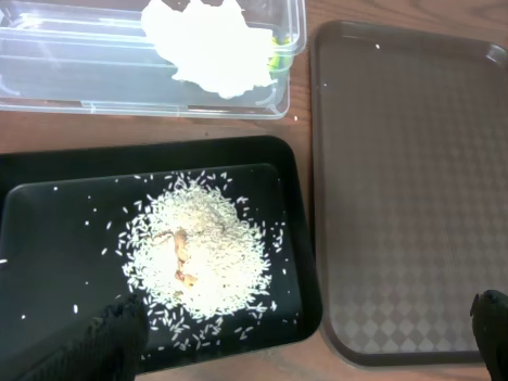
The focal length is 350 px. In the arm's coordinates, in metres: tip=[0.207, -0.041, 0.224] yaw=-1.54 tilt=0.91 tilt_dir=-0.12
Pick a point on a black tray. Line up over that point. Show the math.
Black tray: pixel (21, 218)
Where the gripper would land: (252, 337)
Offset right in the picture ≈ -0.208 m
Offset up in the picture ≈ 0.092 m
Picture right, in the arm's axes = (cos(yaw), sin(yaw)) = (cos(-1.54), sin(-1.54)) = (0.031, -1.000)
Picture up, in the arm's axes = (-sin(yaw), cos(yaw)) = (1.000, 0.031)
Move = offset right × picture right + offset up × picture up = -0.208 × (0.031, -1.000) + 0.092 × (1.000, 0.031) = (0.086, 0.211) m
New position = tip + move = (0.207, -0.041) + (0.086, 0.211) = (0.293, 0.170) m
Length of the move = √(0.086² + 0.211²) = 0.228 m
Lined up before moving (within 0.02 m)? 0.228 ≥ 0.02, so no
